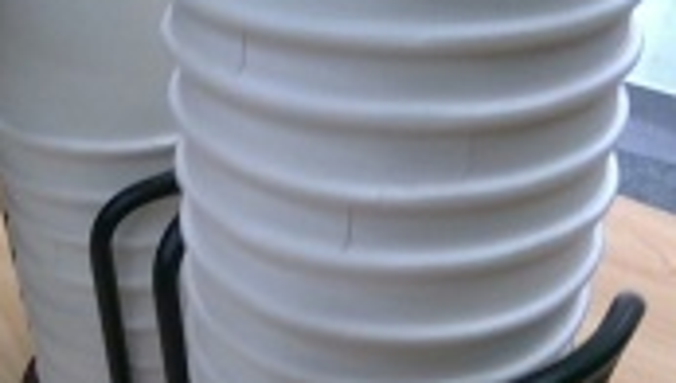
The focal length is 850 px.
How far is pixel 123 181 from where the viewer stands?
0.732 feet

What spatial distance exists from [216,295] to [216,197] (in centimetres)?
2.4

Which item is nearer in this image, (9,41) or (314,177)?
(314,177)

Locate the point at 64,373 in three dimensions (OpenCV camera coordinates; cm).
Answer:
(-9.0, 6.0, 27.0)

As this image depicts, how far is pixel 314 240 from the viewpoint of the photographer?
144mm

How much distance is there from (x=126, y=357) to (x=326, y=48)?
0.495 ft

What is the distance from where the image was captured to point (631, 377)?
343 mm

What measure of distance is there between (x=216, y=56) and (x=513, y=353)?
0.250 ft

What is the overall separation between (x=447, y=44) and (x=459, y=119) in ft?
0.039

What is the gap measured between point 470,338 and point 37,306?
0.536 feet

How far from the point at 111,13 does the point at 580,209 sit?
0.399 ft

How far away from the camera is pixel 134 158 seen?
0.220 metres

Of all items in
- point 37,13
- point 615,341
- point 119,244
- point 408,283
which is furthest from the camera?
point 119,244

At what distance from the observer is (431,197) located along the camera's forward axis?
13.5 cm

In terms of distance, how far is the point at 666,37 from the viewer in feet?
5.586

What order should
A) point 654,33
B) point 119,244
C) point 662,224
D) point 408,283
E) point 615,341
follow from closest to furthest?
point 408,283 → point 615,341 → point 119,244 → point 662,224 → point 654,33

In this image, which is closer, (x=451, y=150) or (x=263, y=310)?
(x=451, y=150)

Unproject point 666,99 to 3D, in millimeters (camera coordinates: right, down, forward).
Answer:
(640, -179, 1746)

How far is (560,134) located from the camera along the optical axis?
0.460ft

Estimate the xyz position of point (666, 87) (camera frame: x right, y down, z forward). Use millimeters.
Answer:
(640, -202, 1747)

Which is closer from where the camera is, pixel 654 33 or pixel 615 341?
pixel 615 341

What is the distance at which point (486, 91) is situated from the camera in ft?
0.426

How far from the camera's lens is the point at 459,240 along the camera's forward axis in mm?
142
